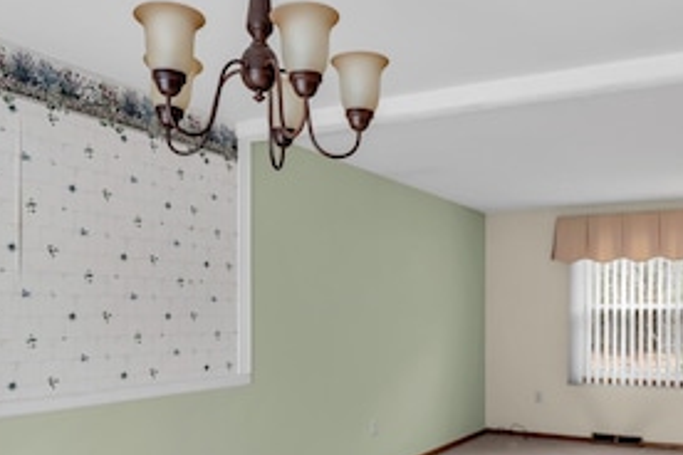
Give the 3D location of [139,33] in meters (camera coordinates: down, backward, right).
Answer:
(-0.71, -2.90, -0.75)

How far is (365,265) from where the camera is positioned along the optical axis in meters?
5.14

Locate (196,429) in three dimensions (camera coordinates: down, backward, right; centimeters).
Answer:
(103, -365, -73)

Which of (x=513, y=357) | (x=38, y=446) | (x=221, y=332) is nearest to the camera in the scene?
(x=38, y=446)

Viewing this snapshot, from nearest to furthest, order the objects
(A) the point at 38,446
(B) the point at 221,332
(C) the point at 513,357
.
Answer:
(A) the point at 38,446, (B) the point at 221,332, (C) the point at 513,357

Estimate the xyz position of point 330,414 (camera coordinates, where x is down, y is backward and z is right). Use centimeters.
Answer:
(123, -466, -7)

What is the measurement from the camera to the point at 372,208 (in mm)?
5278

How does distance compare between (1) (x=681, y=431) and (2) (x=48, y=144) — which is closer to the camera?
(2) (x=48, y=144)

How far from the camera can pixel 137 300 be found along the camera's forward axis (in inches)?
135

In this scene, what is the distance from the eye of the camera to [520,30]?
2.83 meters

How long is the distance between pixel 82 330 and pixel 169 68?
6.08 ft

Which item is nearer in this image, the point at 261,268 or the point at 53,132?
the point at 53,132

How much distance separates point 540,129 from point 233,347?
2.07 meters

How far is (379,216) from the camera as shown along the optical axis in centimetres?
536

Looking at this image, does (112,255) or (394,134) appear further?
(394,134)

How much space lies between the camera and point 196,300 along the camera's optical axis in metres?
3.76

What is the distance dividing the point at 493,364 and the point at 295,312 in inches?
127

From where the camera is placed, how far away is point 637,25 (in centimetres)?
276

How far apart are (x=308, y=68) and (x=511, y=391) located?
5.82 meters

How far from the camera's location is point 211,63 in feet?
10.5

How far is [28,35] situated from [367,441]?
335 centimetres

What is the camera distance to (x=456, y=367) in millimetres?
6426

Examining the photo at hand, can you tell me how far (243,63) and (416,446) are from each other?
460 cm
